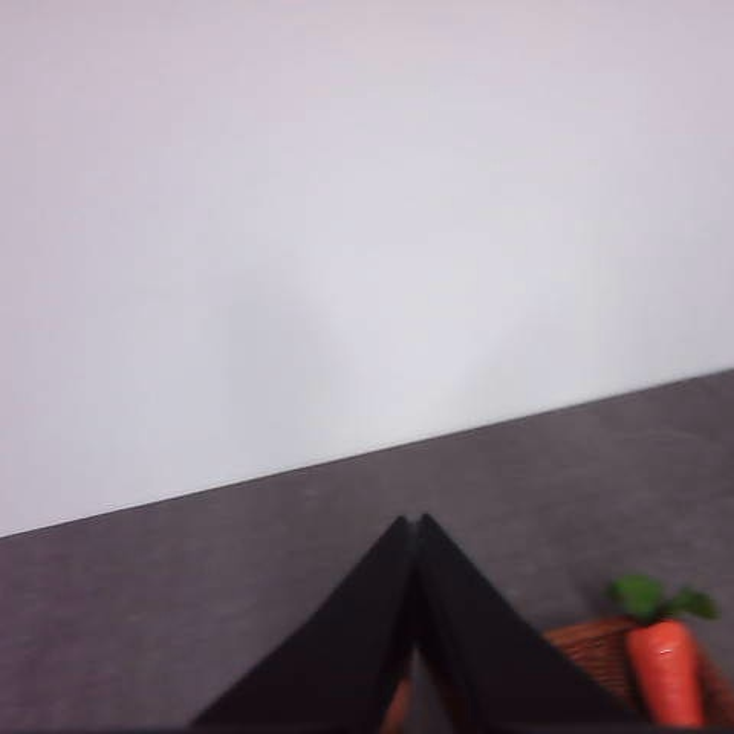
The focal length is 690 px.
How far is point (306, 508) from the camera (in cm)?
73.4
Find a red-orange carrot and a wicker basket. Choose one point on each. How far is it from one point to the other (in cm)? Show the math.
Red-orange carrot: at (664, 656), depth ≈ 46.7 cm
Wicker basket: at (592, 643), depth ≈ 50.7 cm
Gap in the image plane ≈ 3.8 cm
Depth gap = 50.7 − 46.7 = 4.0 cm
Straight-line distance = √(gap in the image plane² + depth gap²) = √(3.8² + 4.0²) = 5.5 cm
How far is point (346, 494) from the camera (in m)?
0.75
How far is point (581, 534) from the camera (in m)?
0.67
